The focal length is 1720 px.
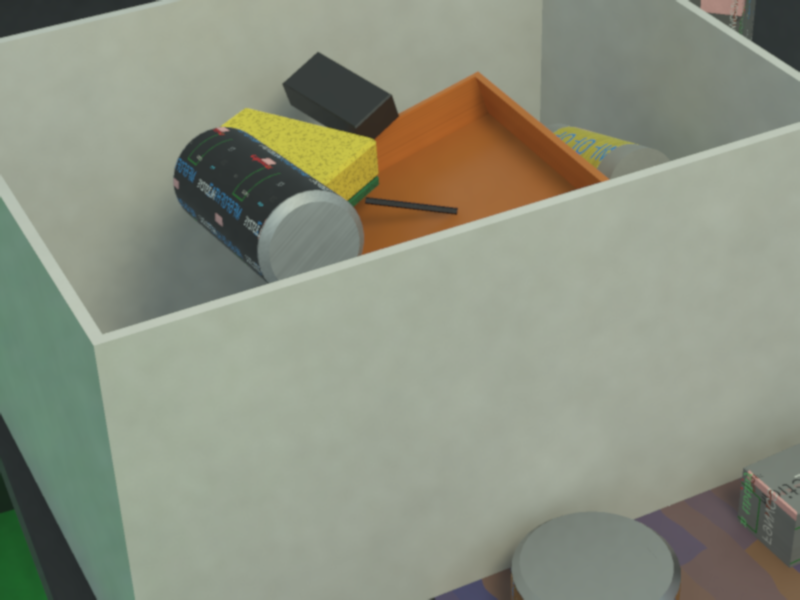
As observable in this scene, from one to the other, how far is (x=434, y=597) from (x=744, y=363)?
0.206 meters

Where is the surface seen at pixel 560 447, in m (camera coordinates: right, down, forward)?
(0.082, 0.076, 0.884)

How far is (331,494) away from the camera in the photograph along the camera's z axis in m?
0.825

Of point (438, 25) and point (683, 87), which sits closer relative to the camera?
point (683, 87)

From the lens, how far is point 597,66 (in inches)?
42.03

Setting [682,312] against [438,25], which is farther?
[438,25]

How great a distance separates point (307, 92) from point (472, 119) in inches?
3.88

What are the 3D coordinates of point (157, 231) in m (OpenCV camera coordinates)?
(-0.149, -0.042, 1.060)

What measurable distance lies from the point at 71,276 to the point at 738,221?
1.361 ft

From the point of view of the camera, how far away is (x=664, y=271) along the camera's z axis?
0.853 metres

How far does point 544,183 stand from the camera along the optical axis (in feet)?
3.059

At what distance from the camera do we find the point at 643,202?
822 millimetres

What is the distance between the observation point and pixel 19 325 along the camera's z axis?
2.873ft

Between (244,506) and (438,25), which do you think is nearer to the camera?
(244,506)

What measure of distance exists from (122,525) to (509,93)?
473 millimetres

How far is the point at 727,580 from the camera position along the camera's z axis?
90.2 centimetres

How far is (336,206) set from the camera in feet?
2.604

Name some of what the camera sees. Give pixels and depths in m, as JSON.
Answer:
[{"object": "can", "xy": [264, 205], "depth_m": 0.795}]
